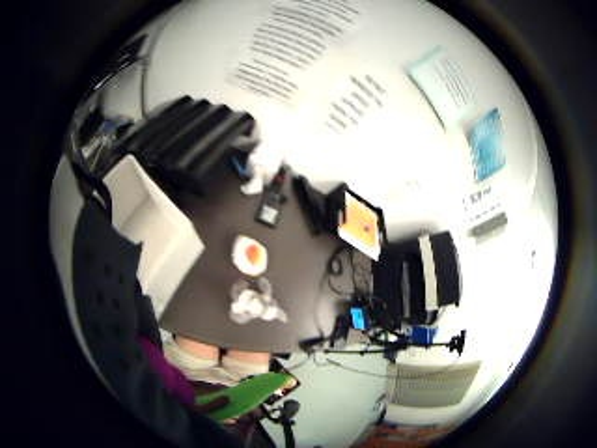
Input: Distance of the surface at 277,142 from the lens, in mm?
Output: approximately 574 mm
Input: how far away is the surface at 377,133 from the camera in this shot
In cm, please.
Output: approximately 44.9 cm
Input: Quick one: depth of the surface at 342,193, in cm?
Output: approximately 65.0 cm
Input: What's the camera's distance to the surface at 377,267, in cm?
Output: approximately 101.3 cm
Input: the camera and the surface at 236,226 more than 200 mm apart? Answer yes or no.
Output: yes
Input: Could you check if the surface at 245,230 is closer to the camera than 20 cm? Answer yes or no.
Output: no
